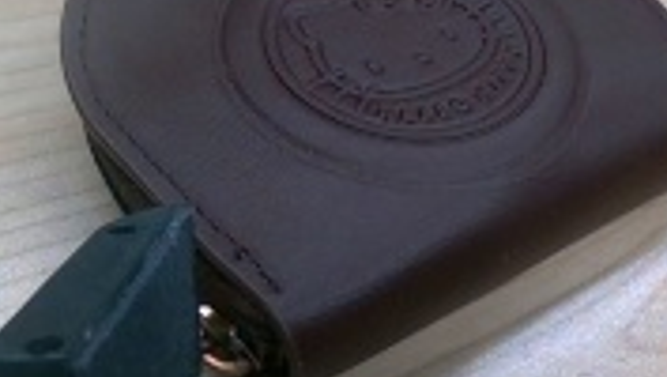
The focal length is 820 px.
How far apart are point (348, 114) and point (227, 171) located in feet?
0.071

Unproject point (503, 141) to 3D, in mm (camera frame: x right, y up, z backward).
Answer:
(27, 8, -131)

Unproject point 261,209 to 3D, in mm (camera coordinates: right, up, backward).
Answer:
(-10, -3, -119)

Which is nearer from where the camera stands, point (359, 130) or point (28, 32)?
point (359, 130)

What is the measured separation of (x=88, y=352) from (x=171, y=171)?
0.183ft

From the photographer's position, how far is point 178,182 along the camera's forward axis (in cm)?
12.0

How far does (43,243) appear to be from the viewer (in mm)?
138

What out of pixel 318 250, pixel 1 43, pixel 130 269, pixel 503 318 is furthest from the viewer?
pixel 1 43

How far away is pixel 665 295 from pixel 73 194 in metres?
0.108

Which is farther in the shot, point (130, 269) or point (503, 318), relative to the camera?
point (503, 318)

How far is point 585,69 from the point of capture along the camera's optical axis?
5.62 inches

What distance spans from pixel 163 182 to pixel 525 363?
6.6 centimetres

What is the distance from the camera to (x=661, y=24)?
15.3cm

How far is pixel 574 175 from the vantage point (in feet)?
0.432

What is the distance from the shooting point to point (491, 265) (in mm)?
127

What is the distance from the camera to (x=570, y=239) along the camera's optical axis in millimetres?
137

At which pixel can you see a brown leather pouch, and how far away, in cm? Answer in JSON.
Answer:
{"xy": [405, 84], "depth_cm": 13.5}

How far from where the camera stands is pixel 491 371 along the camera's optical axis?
0.134 metres
